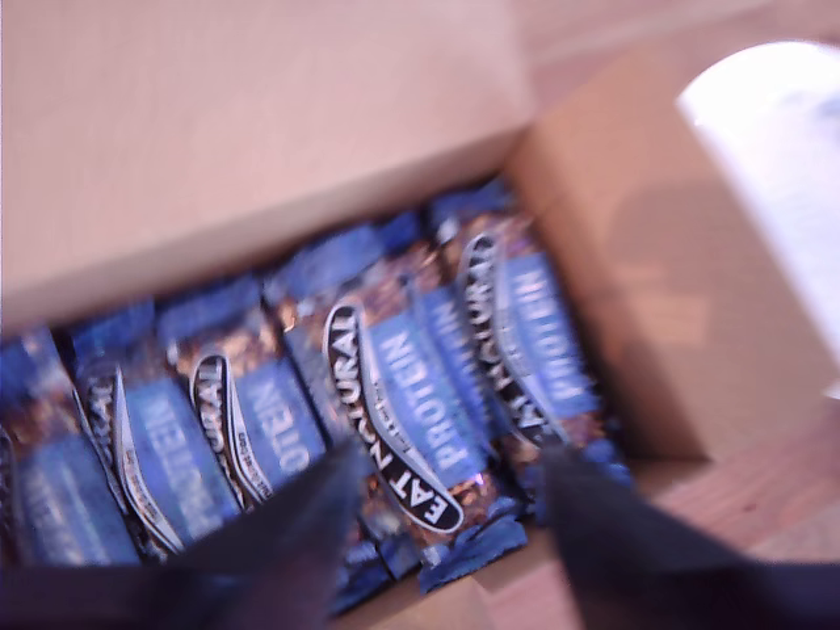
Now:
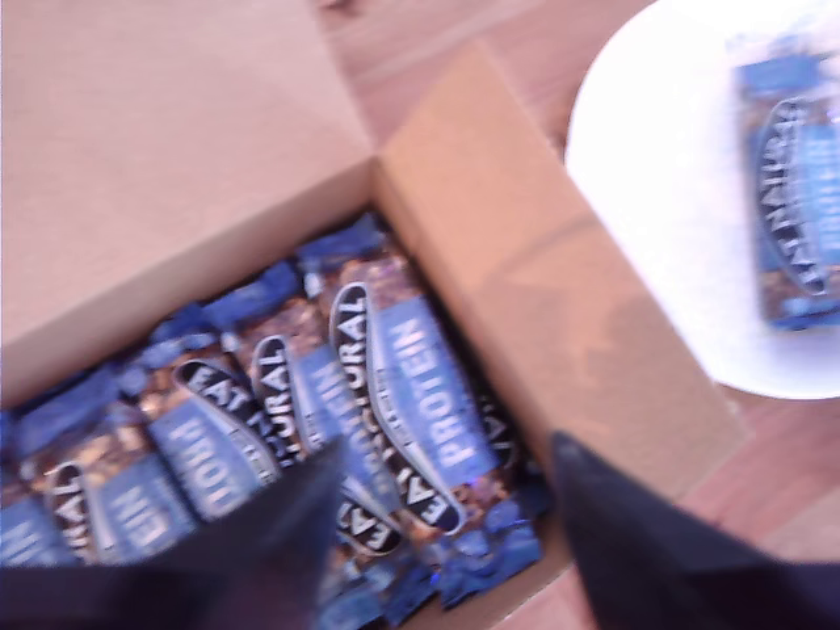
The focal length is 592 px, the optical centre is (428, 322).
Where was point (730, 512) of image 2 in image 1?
[761, 499]
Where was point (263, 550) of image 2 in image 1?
on the gripper
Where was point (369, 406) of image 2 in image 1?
[491, 339]
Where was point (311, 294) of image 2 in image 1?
[444, 239]
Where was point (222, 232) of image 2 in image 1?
[405, 161]
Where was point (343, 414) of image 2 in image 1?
[456, 348]
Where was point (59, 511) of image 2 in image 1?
[202, 394]
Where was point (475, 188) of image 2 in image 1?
[629, 154]
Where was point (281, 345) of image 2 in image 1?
[405, 283]
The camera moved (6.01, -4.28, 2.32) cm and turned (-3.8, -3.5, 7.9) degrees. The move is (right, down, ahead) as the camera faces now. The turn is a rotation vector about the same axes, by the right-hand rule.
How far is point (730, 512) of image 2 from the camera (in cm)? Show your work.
Match in image 1: (761, 499)
Lens distortion: small
With the camera's turn undone = (761, 499) rotated by (3.8, 3.5, -7.9) degrees = (824, 412)
Shift in y = 412 - 512 = -100 px
Pixels from centre = 412 - 322 = 90 px
Depth = (focal length × move down - pixels from centre × move ahead) / shift = (592 × (-4.28) - 90 × 2.32) / (-100) = (-2533.76 - 208.8) / (-100) = -2742.56 / (-100) = 27.4 cm
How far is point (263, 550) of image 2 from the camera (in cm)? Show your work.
Match in image 1: it moves with the camera, so can't triangulate
Depth by eye ≈ 8.7 cm
